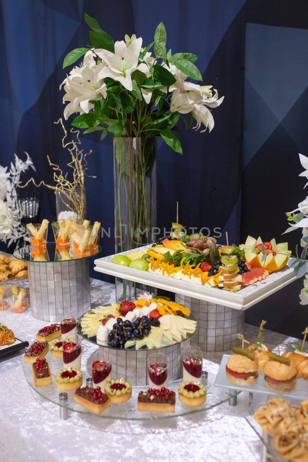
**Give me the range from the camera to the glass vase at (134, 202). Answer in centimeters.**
About 178.6 cm

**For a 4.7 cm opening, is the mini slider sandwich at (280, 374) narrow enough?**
No

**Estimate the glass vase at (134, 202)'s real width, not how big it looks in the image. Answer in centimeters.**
About 11.6 cm

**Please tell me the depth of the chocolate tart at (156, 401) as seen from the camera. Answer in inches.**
About 52.2 in

